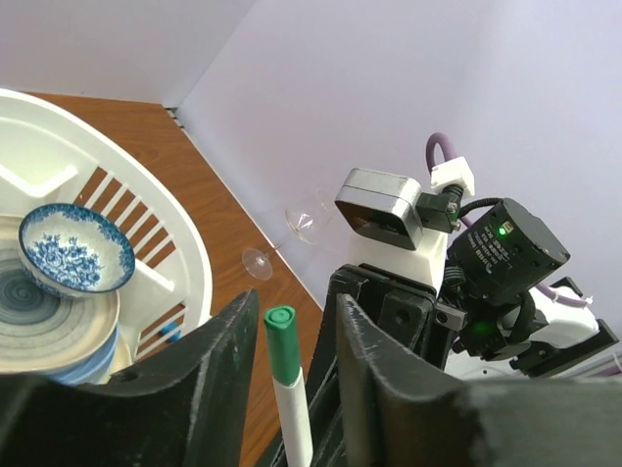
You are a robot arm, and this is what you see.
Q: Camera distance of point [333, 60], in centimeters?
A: 81.0 cm
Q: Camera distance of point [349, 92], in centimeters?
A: 81.2 cm
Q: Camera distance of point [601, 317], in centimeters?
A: 70.9 cm
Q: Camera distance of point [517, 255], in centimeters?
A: 24.0 cm
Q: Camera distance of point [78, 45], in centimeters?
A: 65.0 cm
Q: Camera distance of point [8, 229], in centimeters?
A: 41.8 cm
